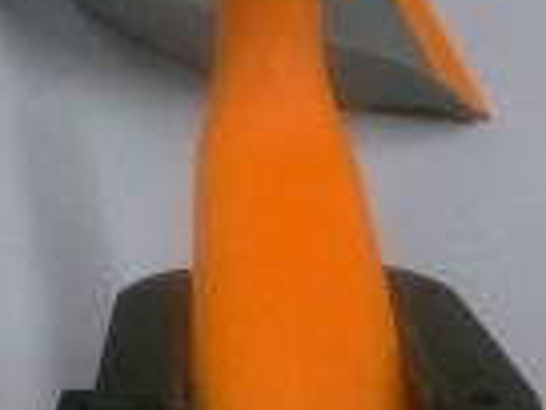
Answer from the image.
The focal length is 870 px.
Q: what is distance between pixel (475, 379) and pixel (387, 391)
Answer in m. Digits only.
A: 0.008
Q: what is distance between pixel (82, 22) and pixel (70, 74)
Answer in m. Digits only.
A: 0.030
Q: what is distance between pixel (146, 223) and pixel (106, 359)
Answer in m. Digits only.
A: 0.133
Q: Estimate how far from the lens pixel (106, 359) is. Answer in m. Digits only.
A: 0.086
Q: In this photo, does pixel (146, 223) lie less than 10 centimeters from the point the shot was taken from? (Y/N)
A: N
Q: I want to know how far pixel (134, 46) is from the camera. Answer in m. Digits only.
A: 0.277
